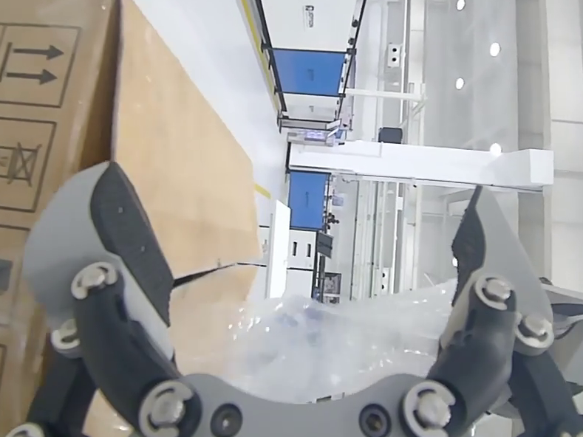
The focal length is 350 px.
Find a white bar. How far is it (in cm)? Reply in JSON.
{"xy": [528, 169], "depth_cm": 520.0}
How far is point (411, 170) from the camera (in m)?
5.695
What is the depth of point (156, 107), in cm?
16.5
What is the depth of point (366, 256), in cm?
704.5
